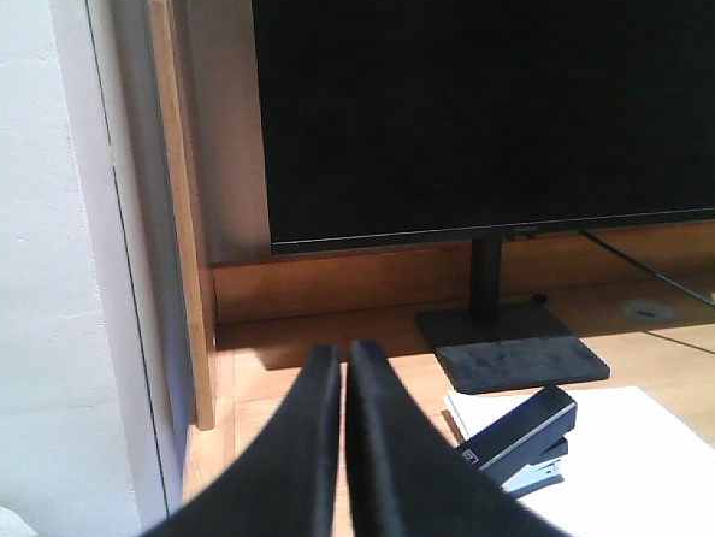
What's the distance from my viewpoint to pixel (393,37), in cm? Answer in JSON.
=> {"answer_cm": 51.9}
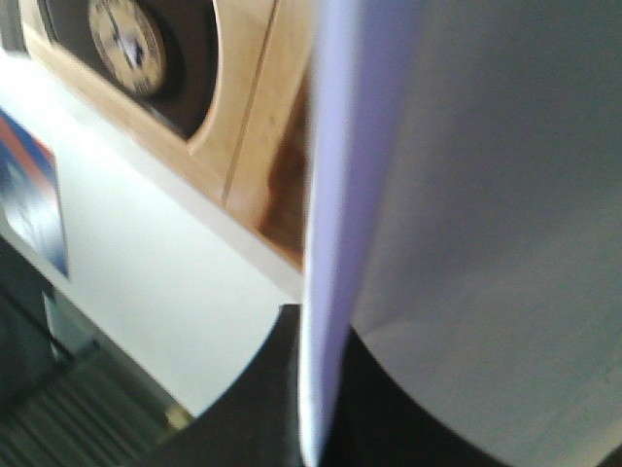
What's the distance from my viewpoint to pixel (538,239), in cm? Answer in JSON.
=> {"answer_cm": 33.0}
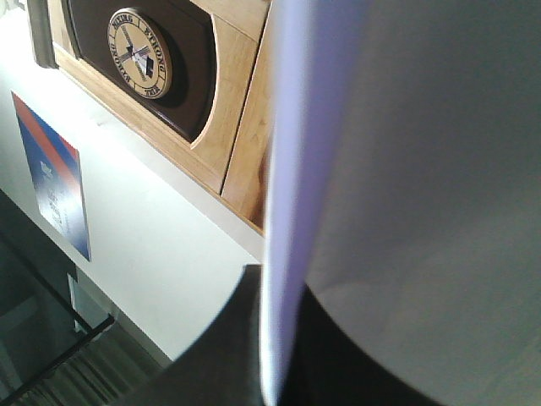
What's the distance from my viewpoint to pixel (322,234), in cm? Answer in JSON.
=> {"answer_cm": 46.0}
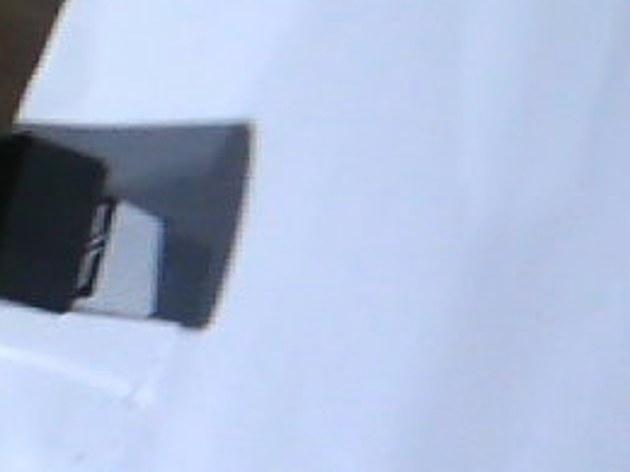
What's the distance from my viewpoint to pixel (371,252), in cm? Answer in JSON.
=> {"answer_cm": 19.3}
